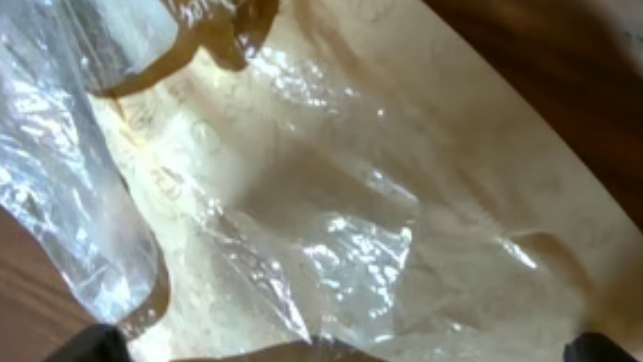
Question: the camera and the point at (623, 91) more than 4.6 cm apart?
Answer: Yes

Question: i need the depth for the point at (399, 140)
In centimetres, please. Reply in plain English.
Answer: Seen from the camera, the point at (399, 140) lies at a depth of 9.5 cm.

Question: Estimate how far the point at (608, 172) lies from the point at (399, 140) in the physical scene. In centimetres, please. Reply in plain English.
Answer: The Euclidean distance from the point at (399, 140) to the point at (608, 172) measures 3.3 cm.

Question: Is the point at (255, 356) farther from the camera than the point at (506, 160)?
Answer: Yes

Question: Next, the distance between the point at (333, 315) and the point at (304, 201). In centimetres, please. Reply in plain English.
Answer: A string stretched from the point at (333, 315) to the point at (304, 201) would measure 2.0 cm.

